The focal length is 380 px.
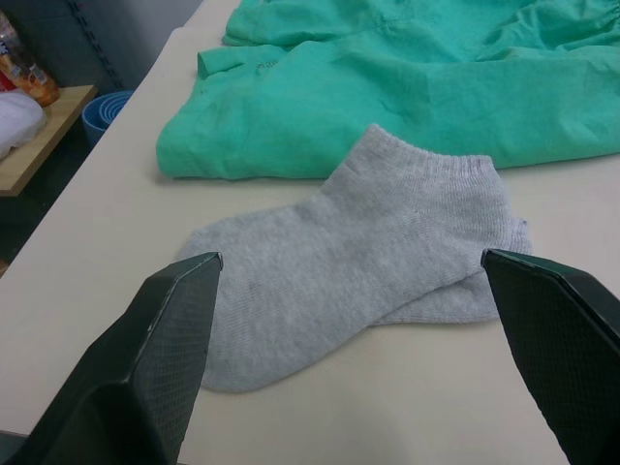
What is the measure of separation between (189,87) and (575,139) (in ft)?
0.963

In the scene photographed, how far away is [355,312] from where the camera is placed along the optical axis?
151 millimetres

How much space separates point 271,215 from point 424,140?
98mm

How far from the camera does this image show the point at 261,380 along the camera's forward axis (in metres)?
0.148

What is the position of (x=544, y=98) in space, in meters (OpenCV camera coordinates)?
(0.134, -0.076, 0.215)

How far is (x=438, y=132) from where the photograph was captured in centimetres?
21.9

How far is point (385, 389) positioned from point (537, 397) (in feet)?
0.230

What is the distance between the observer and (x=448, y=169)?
0.186m

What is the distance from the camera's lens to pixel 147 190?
9.70 inches

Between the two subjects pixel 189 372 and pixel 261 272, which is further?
pixel 261 272

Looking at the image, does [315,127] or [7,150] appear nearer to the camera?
[315,127]

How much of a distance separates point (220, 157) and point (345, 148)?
0.076 meters

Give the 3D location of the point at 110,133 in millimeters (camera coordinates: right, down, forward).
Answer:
(-159, -79, 302)

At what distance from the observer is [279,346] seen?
151 mm

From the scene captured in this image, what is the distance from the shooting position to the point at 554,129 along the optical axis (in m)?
0.201

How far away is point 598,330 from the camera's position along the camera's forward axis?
0.200ft

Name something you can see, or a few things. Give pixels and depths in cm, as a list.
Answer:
- socks (368, 252): 16.6 cm

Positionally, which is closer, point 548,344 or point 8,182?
point 548,344
